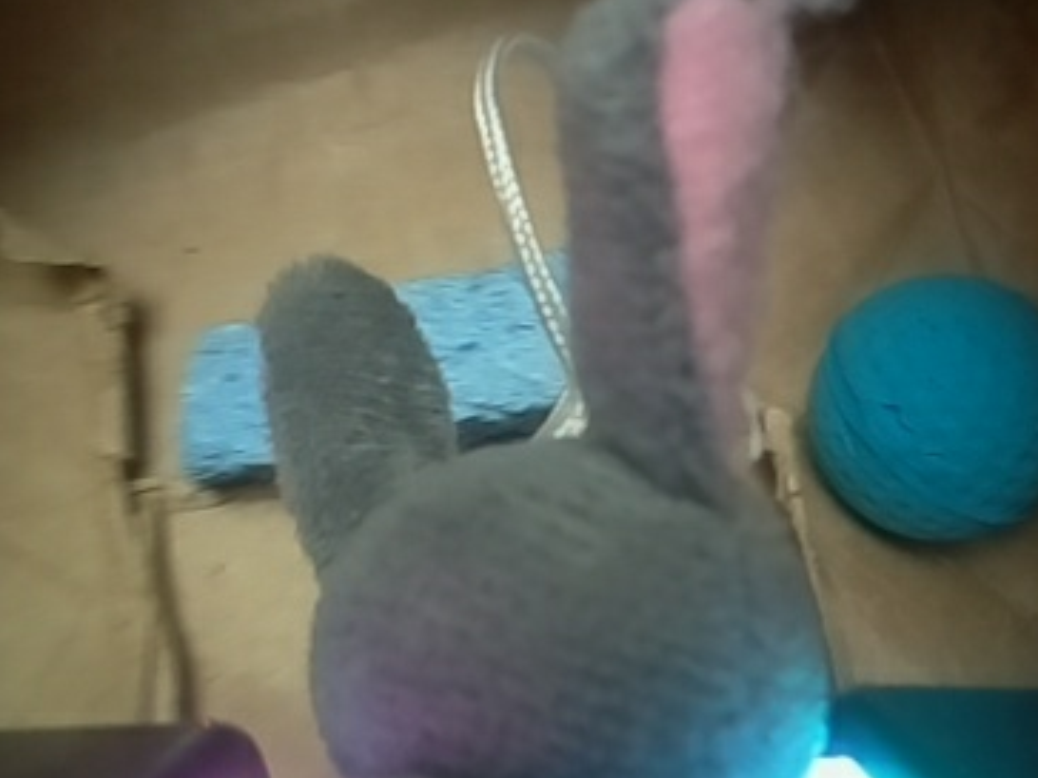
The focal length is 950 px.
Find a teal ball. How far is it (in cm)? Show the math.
Pixel: (948, 389)
Edge pixels: (945, 277), (945, 540)
Span in pixels = 540 - 277 = 263 px
Actual span ≈ 4.1 cm
Distance = focal length * actual span / span in pixels = 950 * 4.1 / 263 = 14.8 cm
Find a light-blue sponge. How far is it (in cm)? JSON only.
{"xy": [491, 326], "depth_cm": 15.3}
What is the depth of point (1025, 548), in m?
0.162
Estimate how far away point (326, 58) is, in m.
0.179
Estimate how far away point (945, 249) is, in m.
0.166
